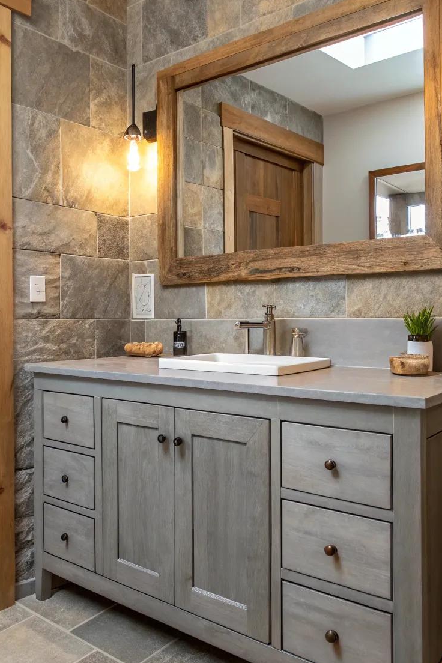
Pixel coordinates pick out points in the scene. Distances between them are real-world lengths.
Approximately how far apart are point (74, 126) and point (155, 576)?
1.76 m

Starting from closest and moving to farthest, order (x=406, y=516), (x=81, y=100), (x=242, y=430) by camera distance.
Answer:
(x=406, y=516)
(x=242, y=430)
(x=81, y=100)

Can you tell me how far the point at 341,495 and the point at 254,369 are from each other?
17.4 inches

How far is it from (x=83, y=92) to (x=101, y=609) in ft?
6.69

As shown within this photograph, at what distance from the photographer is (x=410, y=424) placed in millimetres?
1158

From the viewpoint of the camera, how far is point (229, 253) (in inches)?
84.6

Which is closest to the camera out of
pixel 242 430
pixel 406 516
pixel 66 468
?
pixel 406 516

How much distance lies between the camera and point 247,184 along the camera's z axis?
81.7 inches

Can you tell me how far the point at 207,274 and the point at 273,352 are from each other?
46 cm

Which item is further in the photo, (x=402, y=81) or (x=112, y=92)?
(x=112, y=92)

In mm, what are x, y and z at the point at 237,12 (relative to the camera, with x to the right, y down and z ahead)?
(65, -1228, 2124)

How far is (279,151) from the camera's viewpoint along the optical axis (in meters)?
1.97

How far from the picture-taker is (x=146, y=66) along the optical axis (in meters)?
2.47

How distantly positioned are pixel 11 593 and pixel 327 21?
2.30 metres

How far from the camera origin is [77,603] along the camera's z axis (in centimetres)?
203

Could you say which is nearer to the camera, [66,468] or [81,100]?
[66,468]

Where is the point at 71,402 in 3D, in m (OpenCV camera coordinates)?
(-0.51, 0.24, 1.93)

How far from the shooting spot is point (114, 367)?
1881 mm

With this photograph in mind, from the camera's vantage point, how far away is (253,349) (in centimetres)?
209

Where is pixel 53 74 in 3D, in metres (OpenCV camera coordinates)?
(-0.67, -1.02, 2.23)

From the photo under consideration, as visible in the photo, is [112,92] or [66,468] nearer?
[66,468]

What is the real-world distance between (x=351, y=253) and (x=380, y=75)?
0.57 meters

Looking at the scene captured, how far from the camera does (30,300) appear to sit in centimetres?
216
